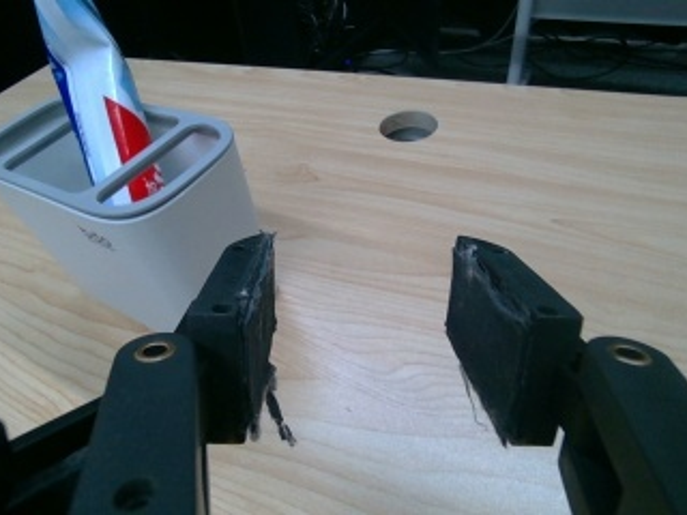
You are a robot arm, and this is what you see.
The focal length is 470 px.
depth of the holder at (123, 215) 7.2 inches
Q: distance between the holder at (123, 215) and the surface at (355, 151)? 9.5 inches
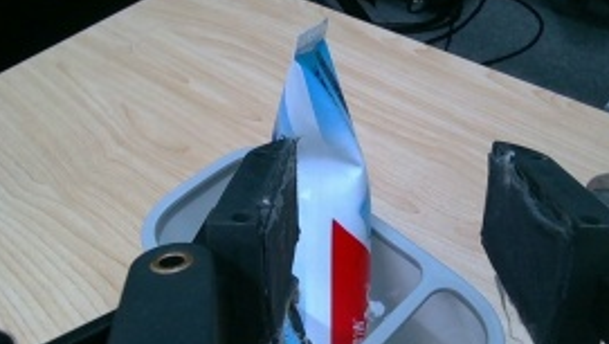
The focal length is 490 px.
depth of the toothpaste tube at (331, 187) 7.2 inches
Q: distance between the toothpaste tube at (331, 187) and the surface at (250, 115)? 10.3 inches
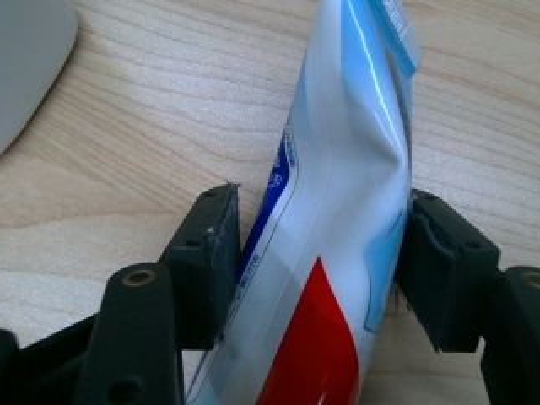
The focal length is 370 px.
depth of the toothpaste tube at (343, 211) 2.9 inches
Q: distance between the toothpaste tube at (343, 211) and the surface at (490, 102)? 3.1 inches
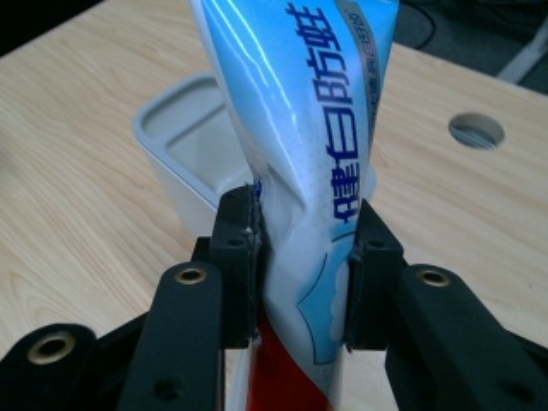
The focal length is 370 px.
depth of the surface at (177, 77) 17.2 inches
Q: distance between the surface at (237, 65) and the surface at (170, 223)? 10.5 inches
